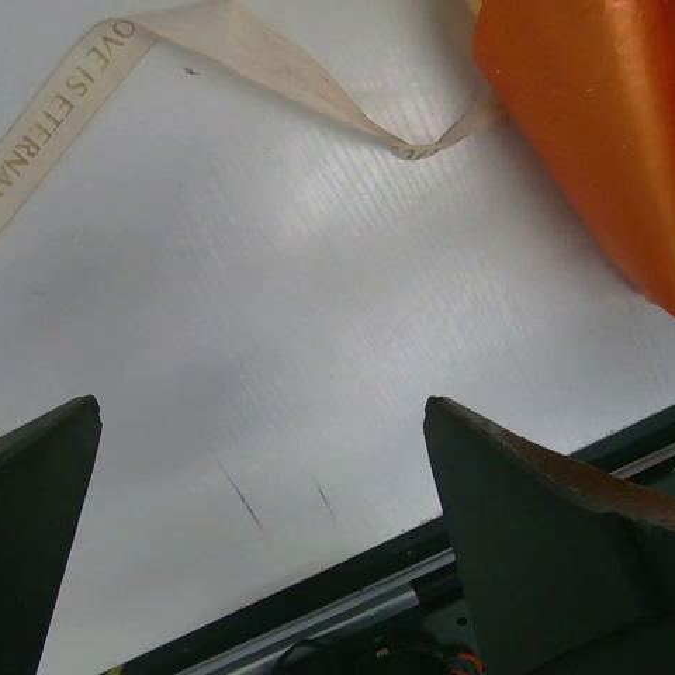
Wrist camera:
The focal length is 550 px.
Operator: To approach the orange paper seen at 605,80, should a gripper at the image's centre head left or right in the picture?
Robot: right
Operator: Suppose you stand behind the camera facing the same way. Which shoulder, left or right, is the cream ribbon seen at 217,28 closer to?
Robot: left
